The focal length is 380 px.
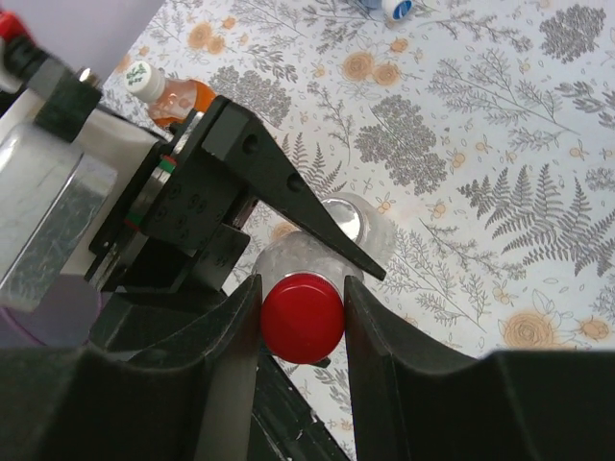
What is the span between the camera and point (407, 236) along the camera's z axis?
1.405ft

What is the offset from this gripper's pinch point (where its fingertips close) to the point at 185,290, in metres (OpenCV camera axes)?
(-0.059, 0.008, 0.037)

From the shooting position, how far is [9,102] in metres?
0.086

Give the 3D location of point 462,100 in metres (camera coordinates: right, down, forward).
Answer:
(0.175, -0.152, 0.425)

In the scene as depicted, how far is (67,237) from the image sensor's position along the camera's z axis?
0.091 meters

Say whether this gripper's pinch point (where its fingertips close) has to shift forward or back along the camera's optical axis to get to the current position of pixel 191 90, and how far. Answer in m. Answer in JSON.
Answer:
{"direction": "forward", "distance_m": 0.194}

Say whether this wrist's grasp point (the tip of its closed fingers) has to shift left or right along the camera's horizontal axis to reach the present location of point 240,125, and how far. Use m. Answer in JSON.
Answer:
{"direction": "left", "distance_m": 0.023}

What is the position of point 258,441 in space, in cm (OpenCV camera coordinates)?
(-6.2, 25.7, 46.6)

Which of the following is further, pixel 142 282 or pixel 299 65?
pixel 299 65

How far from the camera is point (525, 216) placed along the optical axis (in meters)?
0.385

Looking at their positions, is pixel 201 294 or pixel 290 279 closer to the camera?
pixel 290 279

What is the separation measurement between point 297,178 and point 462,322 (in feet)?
0.994

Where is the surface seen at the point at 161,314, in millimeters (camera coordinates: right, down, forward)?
(-58, 31, 148)

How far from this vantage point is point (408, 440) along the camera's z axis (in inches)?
2.46

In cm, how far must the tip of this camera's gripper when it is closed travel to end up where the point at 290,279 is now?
1.4

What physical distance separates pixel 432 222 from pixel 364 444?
0.355 m

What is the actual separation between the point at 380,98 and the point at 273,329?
0.400m

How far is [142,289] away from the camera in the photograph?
165 mm

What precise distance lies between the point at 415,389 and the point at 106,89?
2.528 ft

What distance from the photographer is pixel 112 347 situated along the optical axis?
0.136m

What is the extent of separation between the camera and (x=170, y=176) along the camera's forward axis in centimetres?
14.0

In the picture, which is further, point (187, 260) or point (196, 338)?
point (187, 260)

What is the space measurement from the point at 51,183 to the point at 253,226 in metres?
0.422

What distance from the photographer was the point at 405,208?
43.4 centimetres

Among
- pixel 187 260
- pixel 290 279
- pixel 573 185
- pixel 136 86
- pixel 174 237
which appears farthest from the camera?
pixel 573 185

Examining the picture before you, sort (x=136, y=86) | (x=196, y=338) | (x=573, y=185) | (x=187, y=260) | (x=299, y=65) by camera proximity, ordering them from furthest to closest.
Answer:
(x=299, y=65) → (x=573, y=185) → (x=136, y=86) → (x=187, y=260) → (x=196, y=338)

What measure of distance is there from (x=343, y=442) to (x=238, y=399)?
0.392 metres
